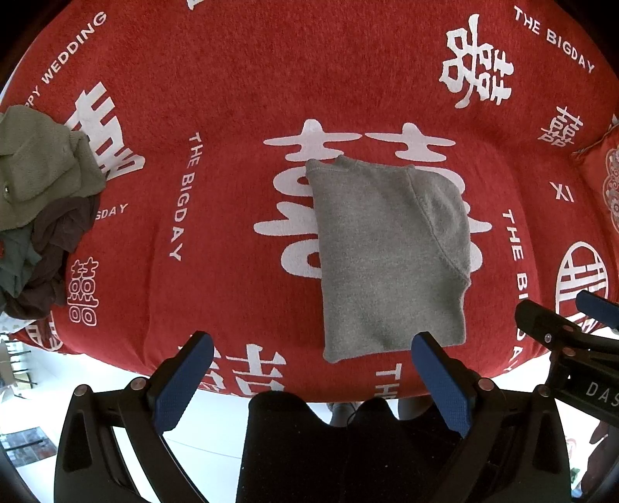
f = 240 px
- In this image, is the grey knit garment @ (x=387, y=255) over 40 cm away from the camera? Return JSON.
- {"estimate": false}
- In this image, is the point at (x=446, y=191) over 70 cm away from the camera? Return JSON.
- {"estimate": false}
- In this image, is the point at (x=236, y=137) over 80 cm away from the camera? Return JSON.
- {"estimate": false}
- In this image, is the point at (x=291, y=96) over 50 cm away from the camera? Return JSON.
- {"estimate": false}
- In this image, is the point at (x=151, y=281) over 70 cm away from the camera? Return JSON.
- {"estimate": false}
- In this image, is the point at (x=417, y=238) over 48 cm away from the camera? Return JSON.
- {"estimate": false}
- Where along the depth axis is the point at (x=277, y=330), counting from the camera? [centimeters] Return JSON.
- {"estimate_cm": 35}
